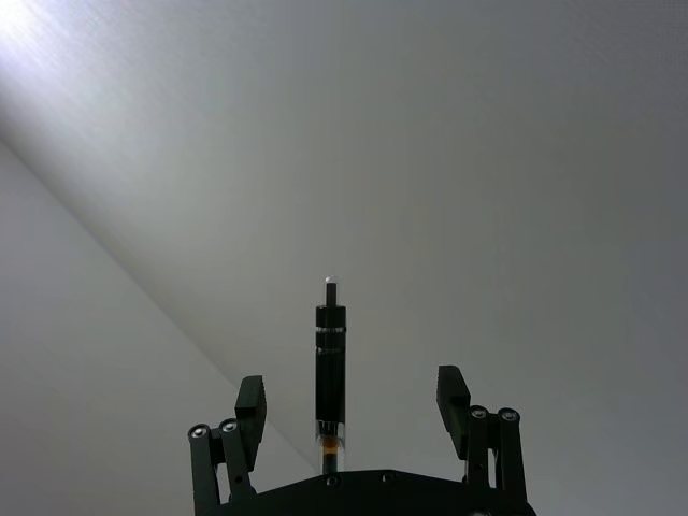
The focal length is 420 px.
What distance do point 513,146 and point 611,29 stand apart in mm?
75

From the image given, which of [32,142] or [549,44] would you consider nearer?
[549,44]

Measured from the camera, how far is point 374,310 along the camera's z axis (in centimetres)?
43.6

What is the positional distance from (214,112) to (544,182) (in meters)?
0.313

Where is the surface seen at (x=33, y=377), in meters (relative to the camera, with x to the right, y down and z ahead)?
(-0.528, 0.205, 0.718)

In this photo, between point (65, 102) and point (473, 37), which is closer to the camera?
point (473, 37)

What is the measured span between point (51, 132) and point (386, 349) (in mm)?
680

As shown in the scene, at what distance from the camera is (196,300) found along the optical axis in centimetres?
72.4

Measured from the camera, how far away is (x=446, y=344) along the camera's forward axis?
398 mm

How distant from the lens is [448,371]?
0.164 metres

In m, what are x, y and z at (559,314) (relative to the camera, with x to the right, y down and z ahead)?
(0.157, 0.040, 0.304)

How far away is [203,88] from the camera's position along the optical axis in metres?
0.407

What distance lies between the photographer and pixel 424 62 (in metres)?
0.261

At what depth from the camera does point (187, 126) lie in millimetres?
460

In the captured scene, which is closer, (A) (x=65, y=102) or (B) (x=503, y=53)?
(B) (x=503, y=53)

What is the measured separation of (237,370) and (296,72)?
605 millimetres

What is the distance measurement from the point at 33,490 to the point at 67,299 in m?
0.321

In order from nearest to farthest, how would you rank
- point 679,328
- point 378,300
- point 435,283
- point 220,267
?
point 679,328, point 435,283, point 378,300, point 220,267

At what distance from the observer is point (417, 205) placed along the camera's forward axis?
0.328 metres

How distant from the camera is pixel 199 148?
0.469 metres

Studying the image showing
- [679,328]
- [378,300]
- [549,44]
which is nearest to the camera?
[549,44]

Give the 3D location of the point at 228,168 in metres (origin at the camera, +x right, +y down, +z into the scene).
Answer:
(-0.123, -0.097, 0.457)

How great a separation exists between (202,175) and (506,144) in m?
0.357
